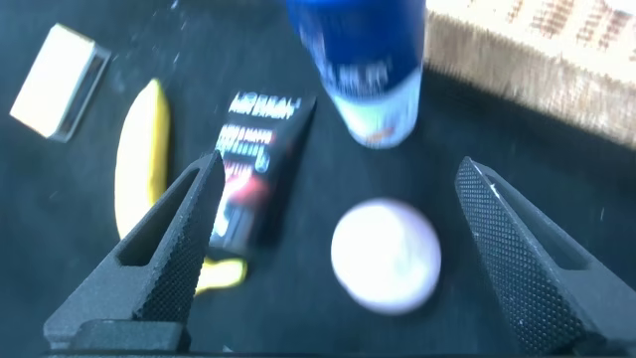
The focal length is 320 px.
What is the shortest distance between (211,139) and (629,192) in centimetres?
29.5

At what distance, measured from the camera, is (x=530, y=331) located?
82mm

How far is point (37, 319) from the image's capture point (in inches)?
12.03

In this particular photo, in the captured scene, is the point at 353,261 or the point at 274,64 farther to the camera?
the point at 274,64

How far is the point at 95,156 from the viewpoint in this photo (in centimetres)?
30.8

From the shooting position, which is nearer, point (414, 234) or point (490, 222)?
point (490, 222)

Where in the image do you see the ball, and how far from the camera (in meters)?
(386, 256), 0.188 meters

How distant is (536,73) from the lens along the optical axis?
17.9 centimetres

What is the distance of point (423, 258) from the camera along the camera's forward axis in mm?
188

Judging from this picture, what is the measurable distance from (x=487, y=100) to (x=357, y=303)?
0.168 metres

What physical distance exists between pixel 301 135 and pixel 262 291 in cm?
12.5

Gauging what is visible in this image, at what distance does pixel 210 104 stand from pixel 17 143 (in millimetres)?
235

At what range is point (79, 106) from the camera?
1.031ft

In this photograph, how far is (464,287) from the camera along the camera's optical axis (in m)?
0.213

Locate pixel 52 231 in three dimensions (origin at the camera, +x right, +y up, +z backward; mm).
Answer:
(-258, -48, -313)

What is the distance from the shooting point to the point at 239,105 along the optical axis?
0.851ft

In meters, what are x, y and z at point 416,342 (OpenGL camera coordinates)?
(0.068, -0.108, -0.216)

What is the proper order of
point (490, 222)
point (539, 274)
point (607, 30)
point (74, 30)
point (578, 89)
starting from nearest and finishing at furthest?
point (539, 274), point (490, 222), point (578, 89), point (607, 30), point (74, 30)
